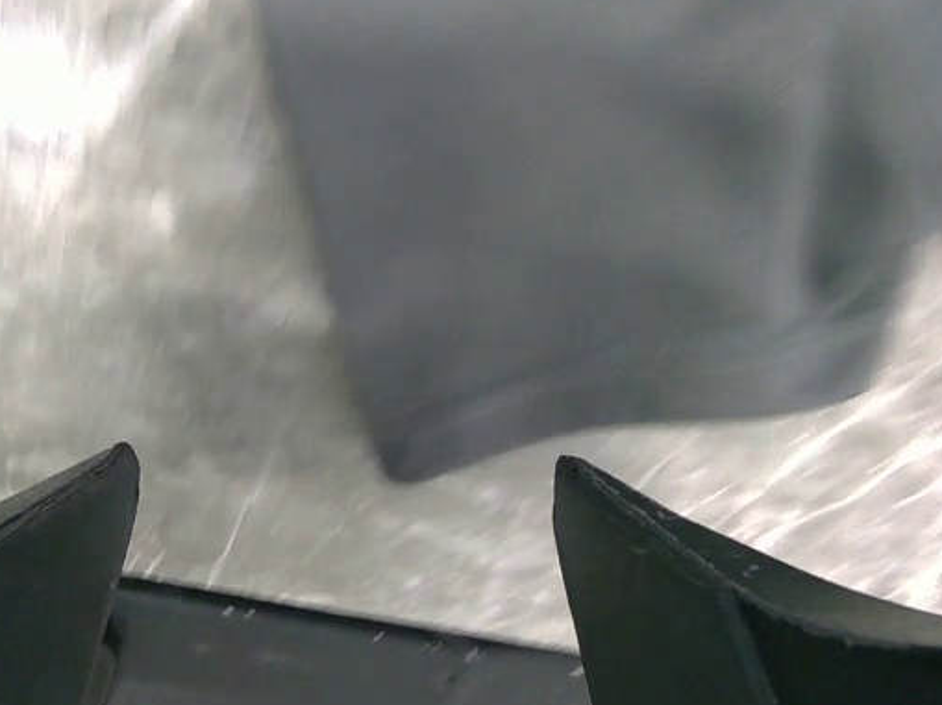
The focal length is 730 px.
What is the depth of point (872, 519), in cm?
22.4
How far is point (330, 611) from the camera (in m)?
0.22
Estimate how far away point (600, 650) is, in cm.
11.6
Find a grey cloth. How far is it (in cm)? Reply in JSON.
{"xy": [622, 173], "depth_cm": 15.8}
